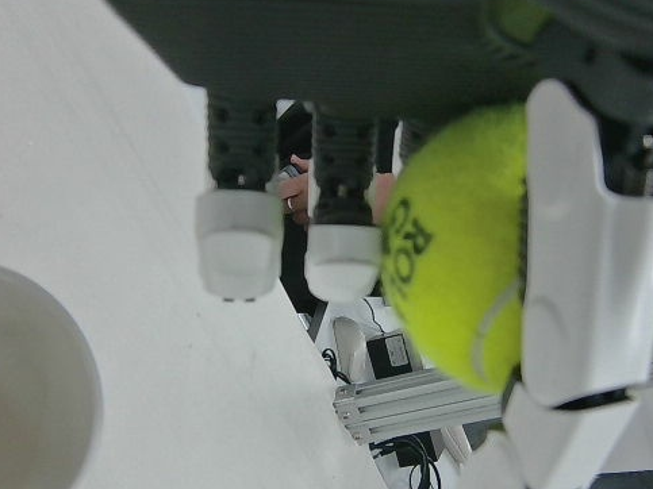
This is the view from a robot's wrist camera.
What's the camera depth reading for the surface at 599,376?
(A) 7.6 cm
(B) 5.4 cm
(A)
What's the camera depth reading for the surface at 450,300?
(A) 6.5 cm
(B) 10.8 cm
(B)
What's the camera depth reading for the surface at 583,368?
(A) 7.6 cm
(B) 15.2 cm
(A)
